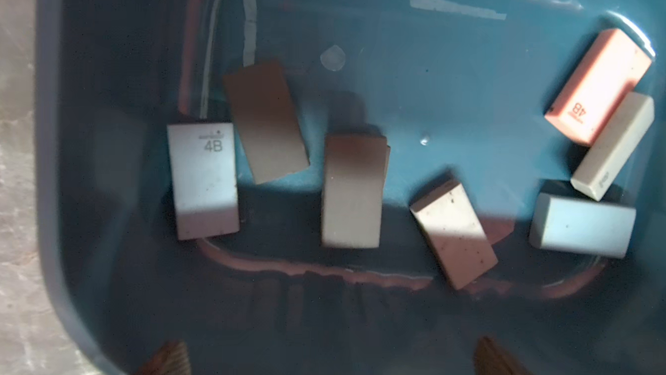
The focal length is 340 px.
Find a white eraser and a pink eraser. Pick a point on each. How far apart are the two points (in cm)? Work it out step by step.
White eraser: pixel (199, 143), depth ≈ 13.3 cm
Pink eraser: pixel (614, 64), depth ≈ 15.0 cm
Difference across the image ≈ 18.2 cm
Depth difference = 15.0 − 13.3 = 1.7 cm
Distance = √(difference across the image² + depth difference²) = √(18.2² + 1.7²) = 18.3 cm
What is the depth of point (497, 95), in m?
0.16
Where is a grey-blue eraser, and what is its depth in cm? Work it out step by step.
Location: (578, 226)
Opposite edges: (533, 219), (631, 234)
Apparent span = √((631 − 533)² + (234 − 219)²) = 99 px
Actual span ≈ 4.8 cm
Distance = focal length × actual span / apparent span = 340 × 4.8 / 99 = 16.5 cm
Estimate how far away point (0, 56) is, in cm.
13.3
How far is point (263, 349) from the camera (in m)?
0.12
